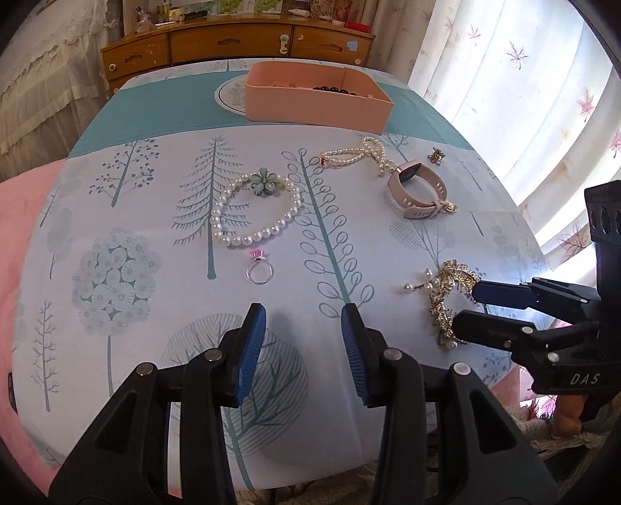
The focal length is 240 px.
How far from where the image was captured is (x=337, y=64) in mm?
449

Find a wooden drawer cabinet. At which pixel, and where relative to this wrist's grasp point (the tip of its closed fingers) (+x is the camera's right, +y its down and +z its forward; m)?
[233, 47], offset (-0.276, -0.799, 0.530)

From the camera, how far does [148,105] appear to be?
26.2 centimetres

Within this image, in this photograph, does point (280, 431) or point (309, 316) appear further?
point (309, 316)

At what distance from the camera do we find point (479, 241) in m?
0.203

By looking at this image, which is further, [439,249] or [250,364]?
[439,249]

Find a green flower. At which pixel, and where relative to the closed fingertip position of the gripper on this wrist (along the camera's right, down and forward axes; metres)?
[264, 182], offset (-0.032, -0.085, 0.057)

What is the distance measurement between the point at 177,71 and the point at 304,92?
350 mm

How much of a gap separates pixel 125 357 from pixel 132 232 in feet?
0.314

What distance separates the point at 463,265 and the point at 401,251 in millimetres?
65

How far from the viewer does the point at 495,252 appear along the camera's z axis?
7.87 inches

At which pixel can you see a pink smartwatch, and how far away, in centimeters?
(417, 190), 22.5 centimeters

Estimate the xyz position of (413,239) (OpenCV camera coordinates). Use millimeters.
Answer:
(92, -5, 189)

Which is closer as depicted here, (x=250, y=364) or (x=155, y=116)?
(x=250, y=364)

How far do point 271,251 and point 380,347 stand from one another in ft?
0.341

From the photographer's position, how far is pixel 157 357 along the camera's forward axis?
0.113 m

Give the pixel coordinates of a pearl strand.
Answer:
(361, 155)

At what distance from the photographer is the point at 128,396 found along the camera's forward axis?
47 mm

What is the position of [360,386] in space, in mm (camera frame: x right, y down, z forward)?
(19, 47, 68)

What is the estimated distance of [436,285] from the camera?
0.550 ft

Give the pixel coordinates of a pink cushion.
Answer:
(23, 233)

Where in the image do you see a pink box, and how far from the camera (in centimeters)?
(311, 101), 23.2 centimeters

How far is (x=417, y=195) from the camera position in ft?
0.722
